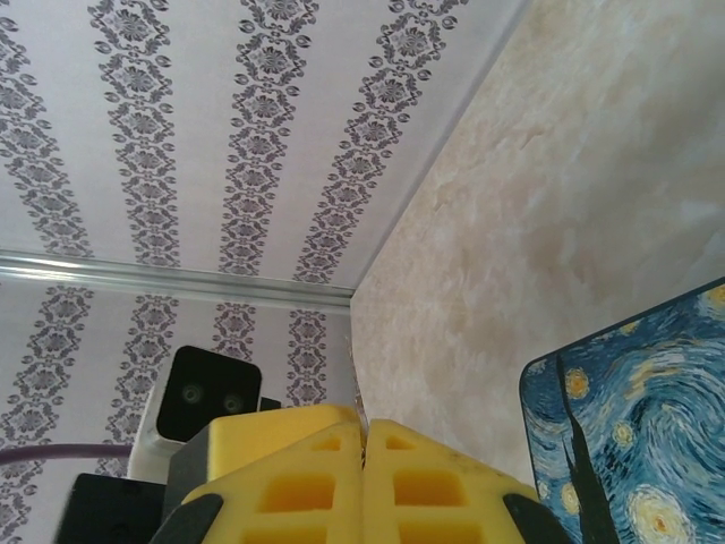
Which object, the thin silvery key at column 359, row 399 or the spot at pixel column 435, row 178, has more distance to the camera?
Looks like the thin silvery key at column 359, row 399.
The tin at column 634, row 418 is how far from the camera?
Around 15.8cm.
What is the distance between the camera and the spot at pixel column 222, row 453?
11.3cm from the camera.
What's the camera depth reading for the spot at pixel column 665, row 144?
I'd say 24.1cm.
